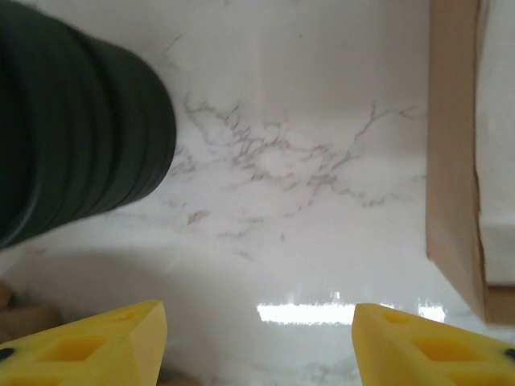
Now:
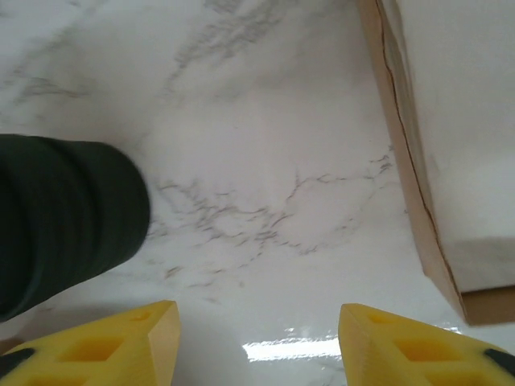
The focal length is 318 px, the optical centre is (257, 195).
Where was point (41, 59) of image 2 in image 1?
out of view
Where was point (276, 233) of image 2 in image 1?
[335, 178]
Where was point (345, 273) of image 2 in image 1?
[416, 232]
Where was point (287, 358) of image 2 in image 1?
[328, 326]
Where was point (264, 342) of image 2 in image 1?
[300, 305]
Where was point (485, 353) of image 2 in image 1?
on the gripper
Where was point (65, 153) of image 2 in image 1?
[77, 36]
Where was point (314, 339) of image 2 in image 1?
hidden
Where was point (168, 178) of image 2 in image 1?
[203, 98]
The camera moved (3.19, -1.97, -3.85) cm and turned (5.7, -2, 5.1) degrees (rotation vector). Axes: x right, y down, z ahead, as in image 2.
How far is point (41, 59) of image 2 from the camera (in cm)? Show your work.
Same point in image 1: out of view, so can't triangulate
Depth by eye ≈ 22.0 cm
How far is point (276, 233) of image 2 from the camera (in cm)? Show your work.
Same point in image 1: (335, 178)
Lens distortion: small
Corrected for the turn = (335, 178) rotated by (-5.7, 2, -5.1) degrees = (346, 202)
Parallax in x = 346 − 276 = 70 px
Pixels from centre = 346 − 257 = 89 px
Depth = (focal length × move right − pixels from centre × move ahead) ÷ parallax = (318 × 3.19 − 89 × (-3.85)) ÷ 70 = (1014.42 − (-342.65)) ÷ 70 = 1357.07 ÷ 70 = 19.4 cm
